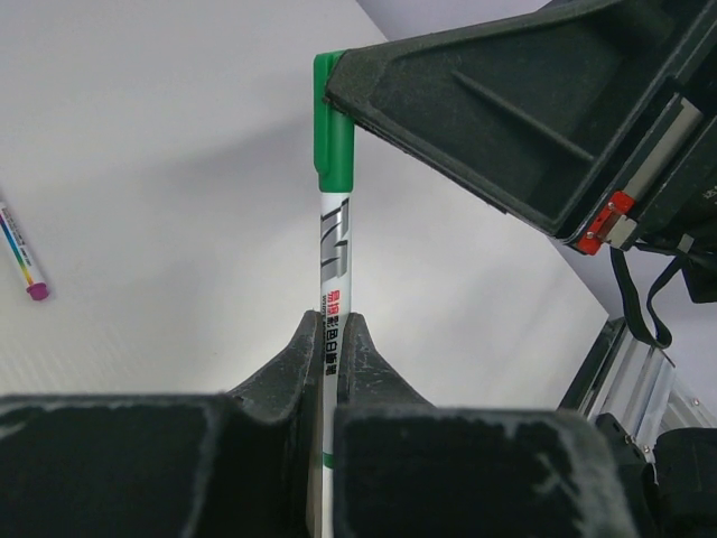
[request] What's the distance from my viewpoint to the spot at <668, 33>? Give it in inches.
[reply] 4.6 inches.
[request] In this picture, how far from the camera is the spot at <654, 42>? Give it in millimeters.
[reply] 119 millimeters.
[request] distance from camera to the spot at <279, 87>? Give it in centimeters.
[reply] 46.7 centimeters.
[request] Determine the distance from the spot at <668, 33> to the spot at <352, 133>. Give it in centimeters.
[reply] 9.0 centimeters.
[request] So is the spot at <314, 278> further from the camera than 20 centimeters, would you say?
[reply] Yes.
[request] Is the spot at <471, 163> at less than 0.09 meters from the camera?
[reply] No.
